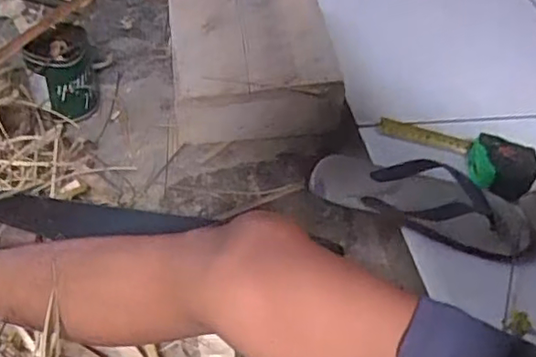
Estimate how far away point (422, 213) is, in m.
0.688
